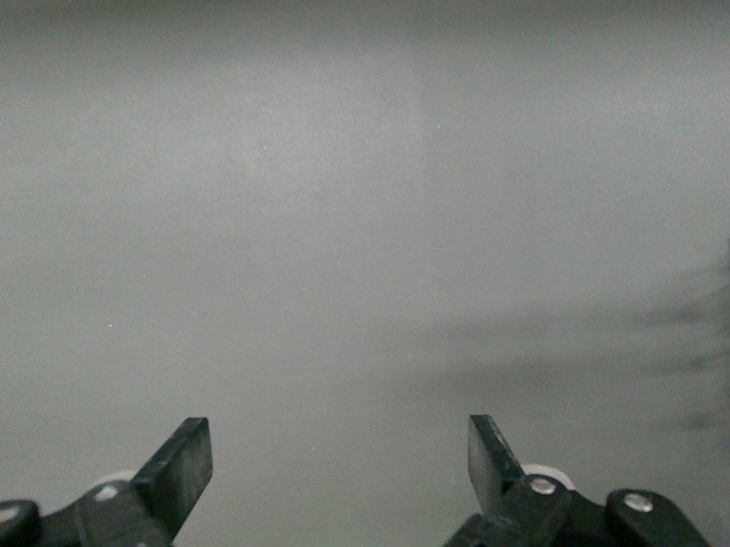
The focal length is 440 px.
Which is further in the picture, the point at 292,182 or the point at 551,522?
the point at 292,182

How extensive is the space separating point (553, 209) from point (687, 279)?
0.192m

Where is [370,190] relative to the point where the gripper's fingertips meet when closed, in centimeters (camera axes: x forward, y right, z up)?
(38.4, 1.2, 17.1)

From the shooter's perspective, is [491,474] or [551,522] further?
[491,474]

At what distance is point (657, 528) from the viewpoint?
0.088 metres

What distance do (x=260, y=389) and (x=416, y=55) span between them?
1.529 feet

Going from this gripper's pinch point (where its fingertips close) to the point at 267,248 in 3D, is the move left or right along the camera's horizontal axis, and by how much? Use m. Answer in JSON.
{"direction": "left", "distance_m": 0.118}

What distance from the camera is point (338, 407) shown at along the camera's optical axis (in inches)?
23.27

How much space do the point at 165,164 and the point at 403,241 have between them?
12.34 inches

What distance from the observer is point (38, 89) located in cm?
54.6

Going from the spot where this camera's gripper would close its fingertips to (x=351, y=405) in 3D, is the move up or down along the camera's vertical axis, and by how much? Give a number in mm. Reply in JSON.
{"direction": "down", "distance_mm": 107}

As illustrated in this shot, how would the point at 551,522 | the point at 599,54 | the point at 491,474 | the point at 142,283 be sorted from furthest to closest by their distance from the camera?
the point at 142,283 > the point at 599,54 > the point at 491,474 > the point at 551,522

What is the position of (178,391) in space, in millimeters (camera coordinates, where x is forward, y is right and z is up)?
(597, -258, -154)

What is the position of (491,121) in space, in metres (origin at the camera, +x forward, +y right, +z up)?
(0.530, 0.147, 0.189)

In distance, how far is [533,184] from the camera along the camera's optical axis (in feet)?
1.770

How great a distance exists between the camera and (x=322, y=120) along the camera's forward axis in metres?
0.538

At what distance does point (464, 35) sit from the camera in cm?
51.8

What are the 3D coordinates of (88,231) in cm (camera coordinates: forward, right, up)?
(57.0, -36.4, 6.1)

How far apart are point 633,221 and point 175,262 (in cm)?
58.1

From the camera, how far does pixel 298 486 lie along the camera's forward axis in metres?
0.610

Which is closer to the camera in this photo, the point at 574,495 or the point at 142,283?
the point at 574,495

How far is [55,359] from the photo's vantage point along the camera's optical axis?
597 millimetres

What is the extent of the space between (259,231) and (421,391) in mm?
295

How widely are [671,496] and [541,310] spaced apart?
0.316 meters

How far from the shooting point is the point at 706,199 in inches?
21.03

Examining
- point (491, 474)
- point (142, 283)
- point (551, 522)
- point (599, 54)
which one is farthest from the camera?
point (142, 283)

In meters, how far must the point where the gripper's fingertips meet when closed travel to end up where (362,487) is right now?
0.496
